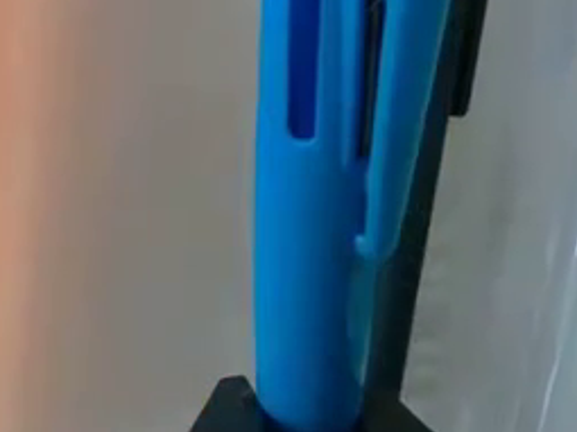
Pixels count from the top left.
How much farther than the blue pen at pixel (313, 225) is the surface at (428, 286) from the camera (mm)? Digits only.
71
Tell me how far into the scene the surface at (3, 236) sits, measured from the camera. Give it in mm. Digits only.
142
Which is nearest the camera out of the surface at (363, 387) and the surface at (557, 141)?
surface at (363, 387)
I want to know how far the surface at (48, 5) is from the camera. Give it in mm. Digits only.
141
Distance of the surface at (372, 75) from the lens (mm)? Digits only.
71
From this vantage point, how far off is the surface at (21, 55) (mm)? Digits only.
141
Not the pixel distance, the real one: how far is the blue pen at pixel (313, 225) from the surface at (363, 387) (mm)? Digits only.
31
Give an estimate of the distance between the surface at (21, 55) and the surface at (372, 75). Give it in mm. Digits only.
94
